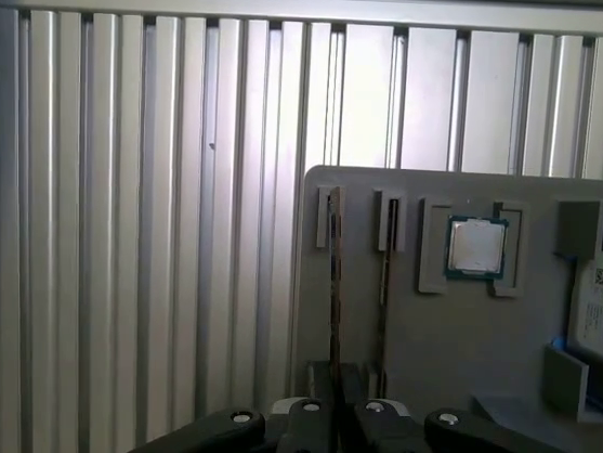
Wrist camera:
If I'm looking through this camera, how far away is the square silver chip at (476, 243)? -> 25.7 cm
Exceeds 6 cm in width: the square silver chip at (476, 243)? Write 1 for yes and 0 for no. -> 0
